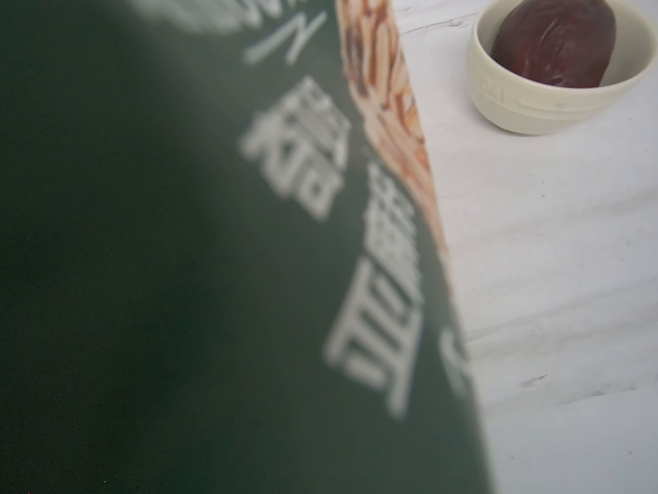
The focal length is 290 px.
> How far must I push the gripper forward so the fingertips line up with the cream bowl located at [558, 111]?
Still 15.1 centimetres.
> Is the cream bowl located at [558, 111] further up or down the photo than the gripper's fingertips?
In the photo, the cream bowl located at [558, 111] appears further up.
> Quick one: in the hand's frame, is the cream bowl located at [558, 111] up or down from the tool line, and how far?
Go 7.9 centimetres up.
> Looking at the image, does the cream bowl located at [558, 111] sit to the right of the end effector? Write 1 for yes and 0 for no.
1
